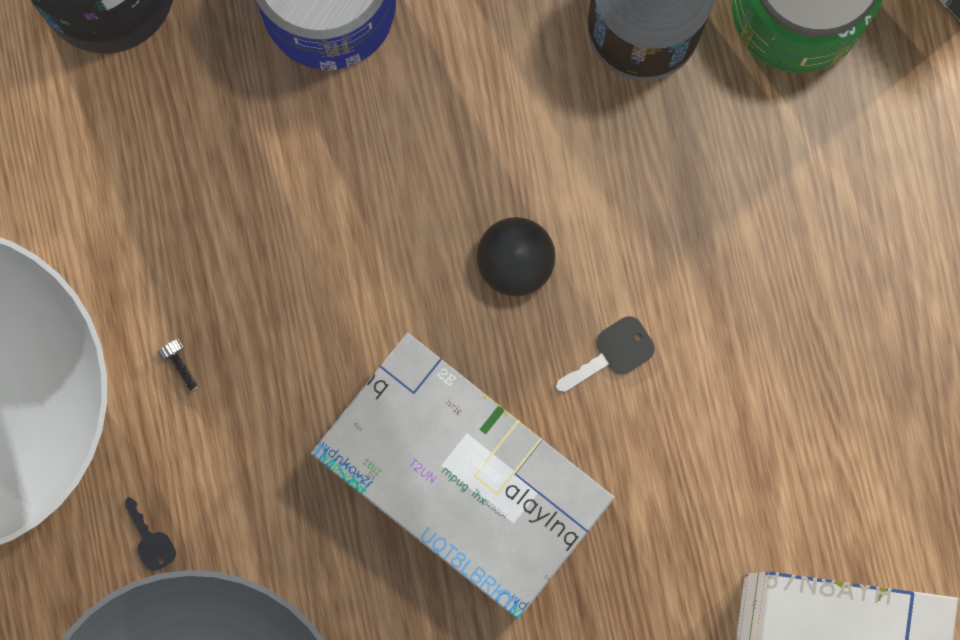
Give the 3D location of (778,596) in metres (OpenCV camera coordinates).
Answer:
(0.147, 0.137, 1.646)

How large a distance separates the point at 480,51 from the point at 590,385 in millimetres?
193

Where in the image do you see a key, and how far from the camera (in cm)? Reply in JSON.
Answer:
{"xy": [615, 352], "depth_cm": 181.0}

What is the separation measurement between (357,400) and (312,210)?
0.13 m

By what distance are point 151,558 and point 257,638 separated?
0.239 feet

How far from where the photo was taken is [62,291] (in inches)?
69.81

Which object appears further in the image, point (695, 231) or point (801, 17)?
point (695, 231)

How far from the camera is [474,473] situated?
1737mm

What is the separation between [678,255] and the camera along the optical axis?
181.8 cm

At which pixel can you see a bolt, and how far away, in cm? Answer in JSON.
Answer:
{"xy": [178, 363], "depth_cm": 180.3}

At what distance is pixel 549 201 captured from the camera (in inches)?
71.67

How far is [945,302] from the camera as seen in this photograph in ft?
5.96

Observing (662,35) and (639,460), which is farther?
(639,460)

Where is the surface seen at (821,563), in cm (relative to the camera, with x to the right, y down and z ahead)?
(18.5, 13.2, 180.4)

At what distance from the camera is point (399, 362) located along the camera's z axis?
1.74m

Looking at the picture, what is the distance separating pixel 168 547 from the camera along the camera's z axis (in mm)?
1801

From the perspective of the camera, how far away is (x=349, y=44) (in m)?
1.75

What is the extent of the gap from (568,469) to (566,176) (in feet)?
0.58
